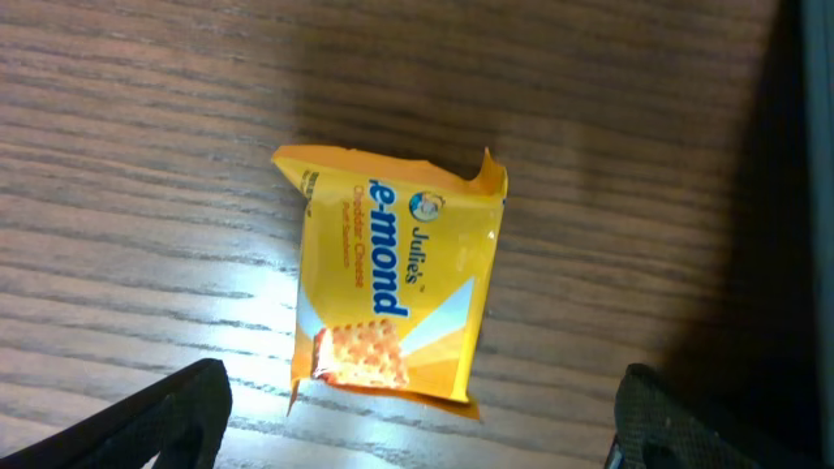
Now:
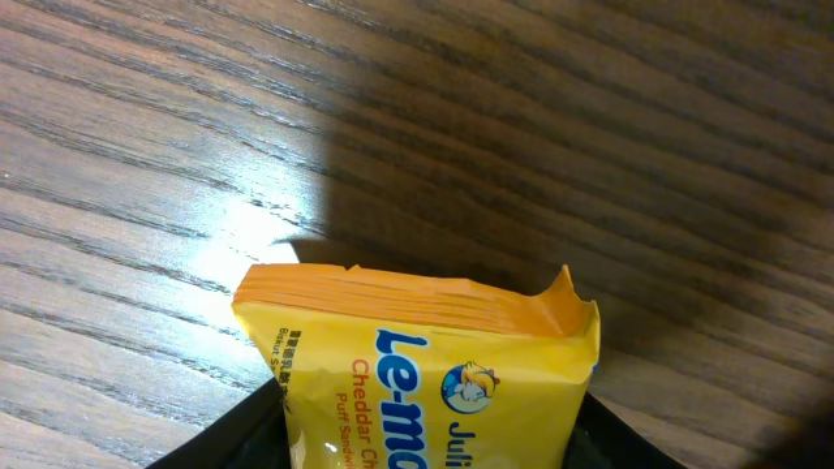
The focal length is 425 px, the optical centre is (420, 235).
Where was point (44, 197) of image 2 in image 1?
[153, 288]
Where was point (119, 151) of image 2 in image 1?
[197, 253]
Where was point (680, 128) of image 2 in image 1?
[520, 183]
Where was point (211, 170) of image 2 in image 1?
[253, 254]
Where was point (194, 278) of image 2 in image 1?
[248, 324]
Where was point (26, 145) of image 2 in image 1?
[143, 259]
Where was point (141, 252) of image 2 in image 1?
[213, 313]
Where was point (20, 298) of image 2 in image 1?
[137, 358]
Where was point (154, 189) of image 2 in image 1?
[219, 272]
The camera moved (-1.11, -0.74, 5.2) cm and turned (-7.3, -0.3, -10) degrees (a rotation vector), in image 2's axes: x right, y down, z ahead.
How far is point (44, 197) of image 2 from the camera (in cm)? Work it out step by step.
Match in image 1: (153, 288)
Lens distortion: small
With the camera's turn undone = (153, 288) rotated by (7.3, 0.3, 10) degrees = (156, 187)
Shift in x = 156 - 44 = 112 px
Pixels from centre = 156 - 420 = -264 px
Depth = (focal length * move right - pixels from centre * move ahead) / shift = (425 * (-1.11) - (-264) * 5.2) / 112 = (-471.75 - (-1372.8)) / 112 = 901.05 / 112 = 8.0 cm
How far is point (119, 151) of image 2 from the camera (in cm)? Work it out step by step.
Match in image 1: (197, 253)
Lens distortion: small
With the camera's turn undone = (197, 253) rotated by (7.3, 0.3, 10) degrees = (203, 160)
Shift in x = 203 - 119 = 84 px
Pixels from centre = 203 - 420 = -217 px
Depth = (focal length * move right - pixels from centre * move ahead) / shift = (425 * (-1.11) - (-217) * 5.2) / 84 = (-471.75 - (-1128.4)) / 84 = 656.65 / 84 = 7.8 cm
